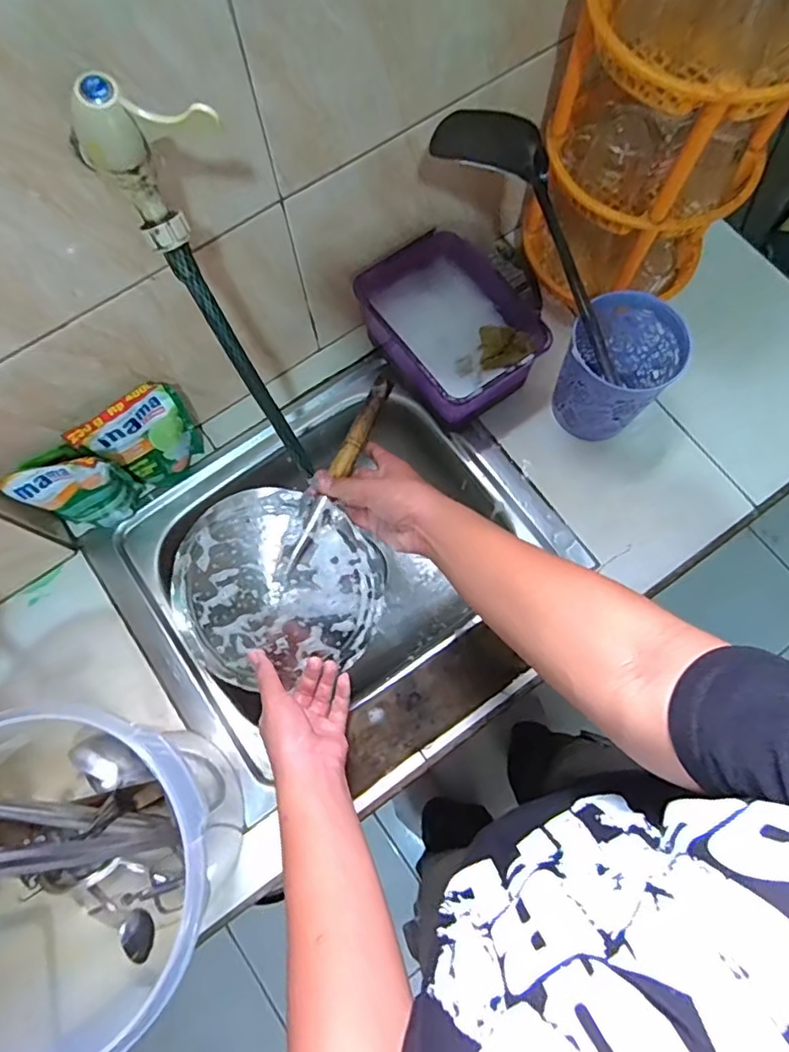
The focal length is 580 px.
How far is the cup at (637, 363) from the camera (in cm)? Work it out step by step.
Edge pixels: (663, 301), (565, 430)
Actual size ~ 19.1 cm
Apparent size = sqrt((663 - 565)**2 + (430 - 301)**2) = 162 px
Depth = focal length * actual size / apparent size = 580 * 19.1 / 162 = 68.4 cm
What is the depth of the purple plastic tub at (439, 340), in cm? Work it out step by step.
Edge pixels: (402, 247), (506, 398)
Actual size ~ 22.8 cm
Apparent size = sqrt((506 - 402)**2 + (398 - 247)**2) = 183 px
Depth = focal length * actual size / apparent size = 580 * 22.8 / 183 = 72.3 cm
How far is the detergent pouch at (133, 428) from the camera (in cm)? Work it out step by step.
Edge pixels: (74, 448), (172, 387)
Actual size ~ 13.4 cm
Apparent size = sqrt((172 - 74)**2 + (448 - 387)**2) = 115 px
Depth = focal length * actual size / apparent size = 580 * 13.4 / 115 = 67.6 cm
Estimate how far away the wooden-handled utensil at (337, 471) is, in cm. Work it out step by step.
Edge pixels: (389, 377), (282, 579)
Actual size ~ 25.4 cm
Apparent size = sqrt((389 - 282)**2 + (579 - 377)**2) = 229 px
Depth = focal length * actual size / apparent size = 580 * 25.4 / 229 = 64.3 cm
